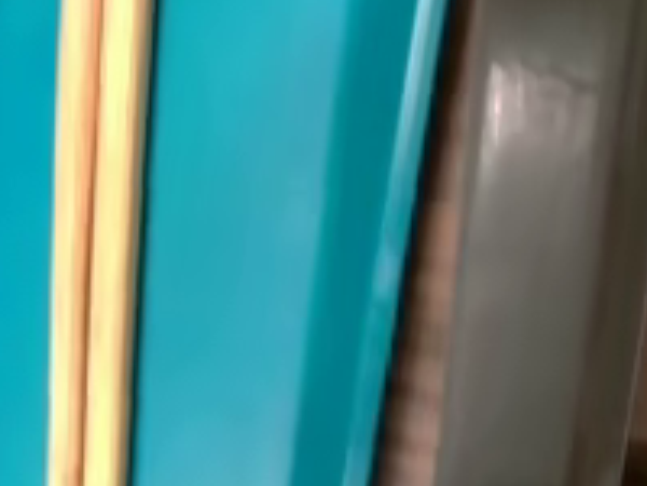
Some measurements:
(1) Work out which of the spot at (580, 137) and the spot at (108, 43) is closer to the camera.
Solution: The spot at (580, 137).
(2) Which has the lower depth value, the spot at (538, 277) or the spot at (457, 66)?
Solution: That would be the spot at (538, 277).
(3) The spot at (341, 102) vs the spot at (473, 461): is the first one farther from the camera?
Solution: Yes.
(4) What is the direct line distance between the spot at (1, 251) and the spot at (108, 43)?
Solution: They're about 44 mm apart.
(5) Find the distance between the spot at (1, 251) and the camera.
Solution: Around 192 mm.
